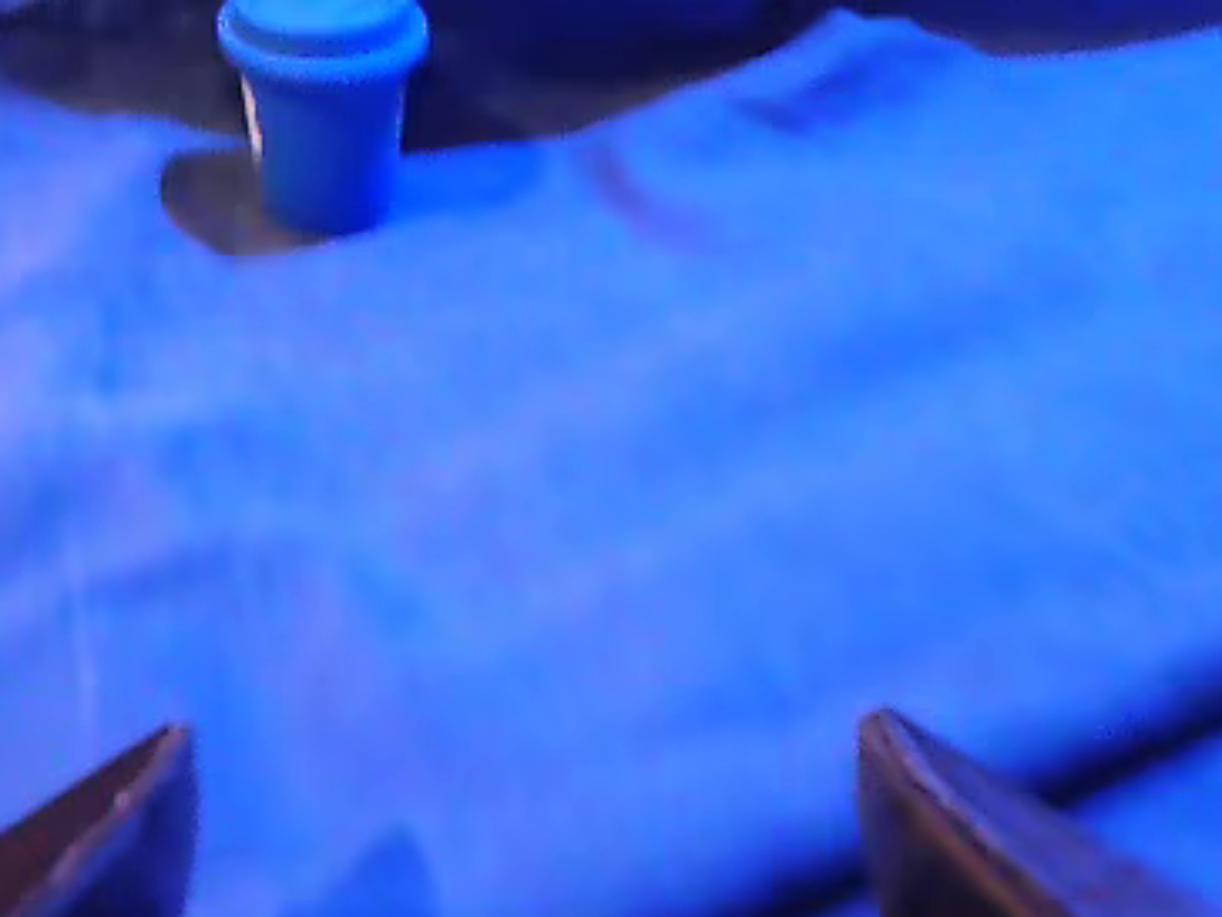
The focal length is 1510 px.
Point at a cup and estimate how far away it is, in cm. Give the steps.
Pixel: (327, 31)
Opposite edges: (251, 117), (409, 72)
Size in pixels = sqrt((409 - 251)^2 + (117 - 72)^2) = 164 px
Physical size ≈ 2.9 cm
Distance from the camera = focal length * physical size / size in pixels = 1510 * 2.9 / 164 = 26.7 cm
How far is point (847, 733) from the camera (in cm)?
17.0
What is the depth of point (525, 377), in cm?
24.5
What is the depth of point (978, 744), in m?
0.17
